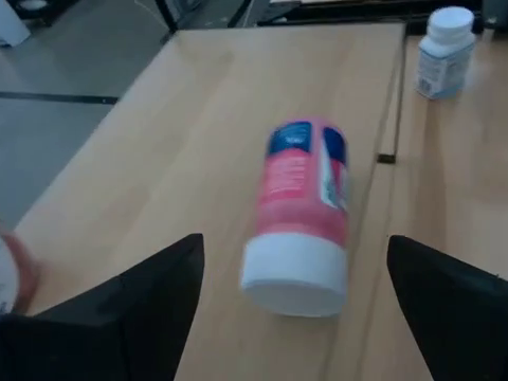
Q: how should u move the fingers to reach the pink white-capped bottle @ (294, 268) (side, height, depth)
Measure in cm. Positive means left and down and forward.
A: [+0.3, +0.4, -0.2]
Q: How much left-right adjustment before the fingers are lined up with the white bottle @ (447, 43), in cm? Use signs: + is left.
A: -16.6
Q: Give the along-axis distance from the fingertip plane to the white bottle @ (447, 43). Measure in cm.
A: 28.0
